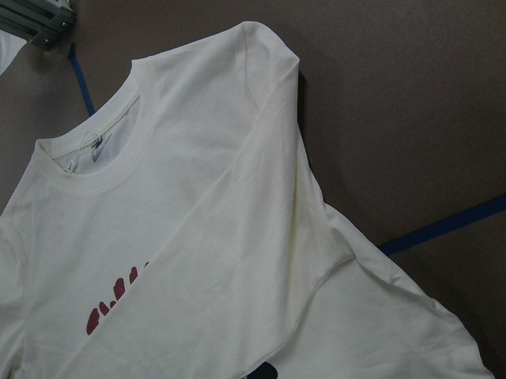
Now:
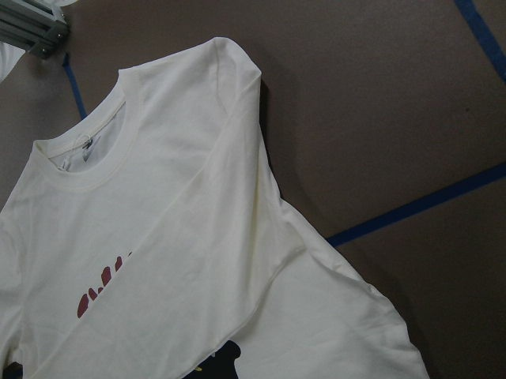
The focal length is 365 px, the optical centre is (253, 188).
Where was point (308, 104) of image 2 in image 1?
[354, 95]
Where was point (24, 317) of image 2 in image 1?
[26, 334]
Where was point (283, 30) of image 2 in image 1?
[322, 12]
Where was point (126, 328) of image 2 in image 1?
[143, 347]
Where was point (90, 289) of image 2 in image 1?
[101, 303]
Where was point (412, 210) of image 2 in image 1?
[481, 214]
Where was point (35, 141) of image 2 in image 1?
[37, 141]
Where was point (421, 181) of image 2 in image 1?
[492, 181]
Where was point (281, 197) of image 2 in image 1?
[324, 201]
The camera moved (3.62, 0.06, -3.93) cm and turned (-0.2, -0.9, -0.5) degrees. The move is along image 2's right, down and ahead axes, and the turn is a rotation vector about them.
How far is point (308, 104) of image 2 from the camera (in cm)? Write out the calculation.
Same point in image 1: (354, 95)
Lens distortion: small
Without the rotation = (354, 95) rotated by (0.2, 0.9, 0.5) degrees = (361, 94)
Shift in x = 361 − 308 = 53 px
Pixels from centre = 361 − 253 = 108 px
Depth = (focal length × move right − pixels from centre × move ahead) ÷ shift = (365 × 3.62 − 108 × (-3.93)) ÷ 53 = (1321.3 − (-424.44)) ÷ 53 = 1745.74 ÷ 53 = 32.9 cm
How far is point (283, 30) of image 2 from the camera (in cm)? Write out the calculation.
Same point in image 1: (322, 12)
Lens distortion: small
Without the rotation = (322, 12) rotated by (0.2, 0.9, 0.5) degrees = (330, 11)
Shift in x = 330 − 283 = 47 px
Pixels from centre = 330 − 253 = 77 px
Depth = (focal length × move right − pixels from centre × move ahead) ÷ shift = (365 × 3.62 − 77 × (-3.93)) ÷ 47 = (1321.3 − (-302.61)) ÷ 47 = 1623.91 ÷ 47 = 34.6 cm
